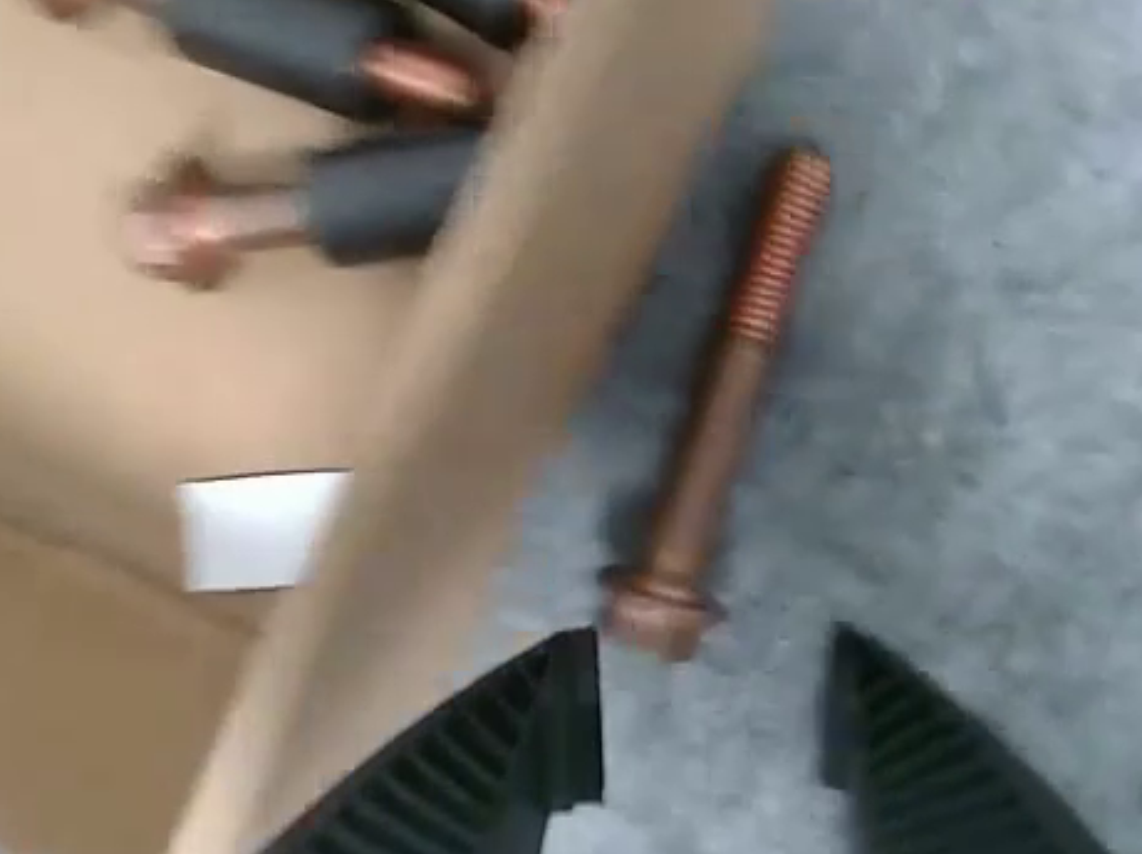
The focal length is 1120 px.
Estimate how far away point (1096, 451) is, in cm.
16.1
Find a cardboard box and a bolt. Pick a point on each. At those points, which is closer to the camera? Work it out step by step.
Cardboard box: at (501, 372), depth ≈ 12.6 cm
Bolt: at (719, 414), depth ≈ 16.0 cm
Depths: 12.6 < 16.0
Closer: cardboard box
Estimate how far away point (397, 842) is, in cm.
9.6
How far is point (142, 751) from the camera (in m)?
0.147
